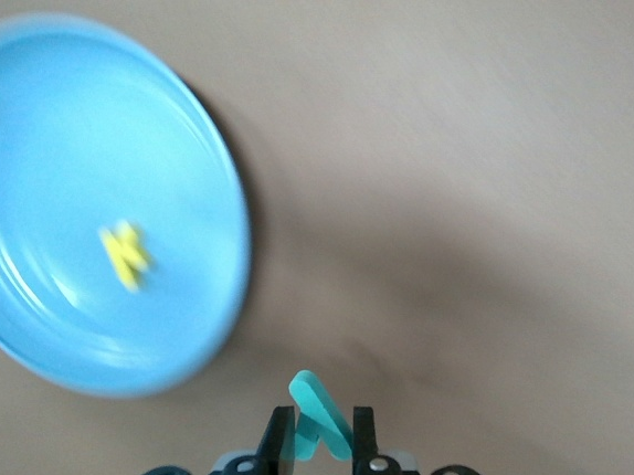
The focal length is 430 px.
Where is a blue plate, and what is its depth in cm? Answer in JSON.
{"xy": [106, 144], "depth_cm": 23.6}
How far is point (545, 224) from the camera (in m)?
0.207
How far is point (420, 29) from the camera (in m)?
0.199
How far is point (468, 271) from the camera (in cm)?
21.9
